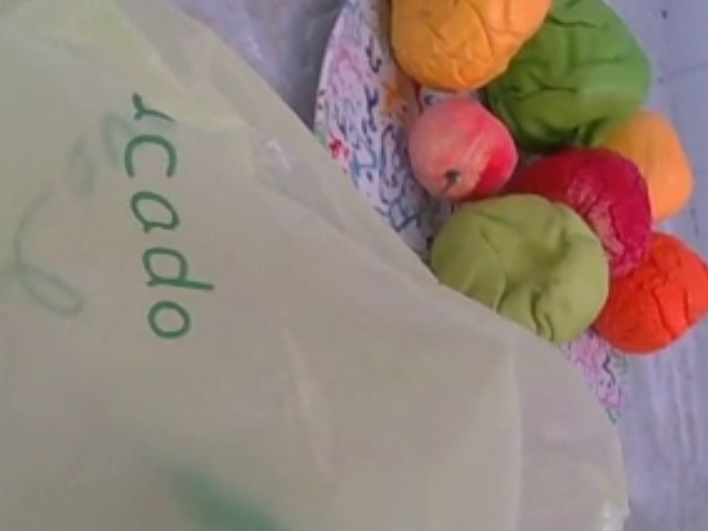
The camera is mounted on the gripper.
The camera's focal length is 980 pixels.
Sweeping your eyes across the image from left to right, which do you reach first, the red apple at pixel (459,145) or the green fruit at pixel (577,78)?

the red apple

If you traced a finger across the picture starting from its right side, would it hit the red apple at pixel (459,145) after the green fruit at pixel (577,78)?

yes

